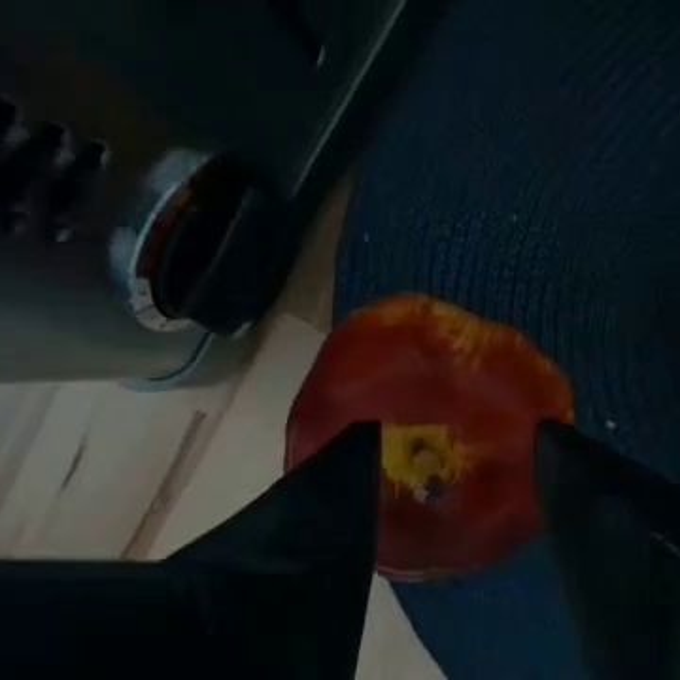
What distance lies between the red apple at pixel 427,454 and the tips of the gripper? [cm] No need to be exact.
I'd put it at 1 cm.
